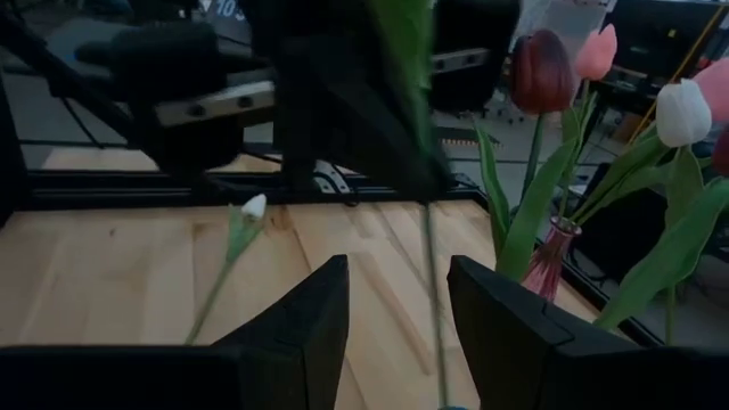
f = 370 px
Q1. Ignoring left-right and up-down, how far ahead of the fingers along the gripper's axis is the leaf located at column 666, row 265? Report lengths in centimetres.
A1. 6.8 centimetres

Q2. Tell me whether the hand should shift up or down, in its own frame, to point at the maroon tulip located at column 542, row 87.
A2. up

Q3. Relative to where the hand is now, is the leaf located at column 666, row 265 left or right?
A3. right

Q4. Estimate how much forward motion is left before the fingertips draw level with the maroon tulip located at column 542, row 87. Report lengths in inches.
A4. 4.1 inches

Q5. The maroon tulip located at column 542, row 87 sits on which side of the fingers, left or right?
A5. right

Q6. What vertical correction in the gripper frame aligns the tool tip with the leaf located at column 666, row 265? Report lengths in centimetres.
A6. down 3.8 centimetres

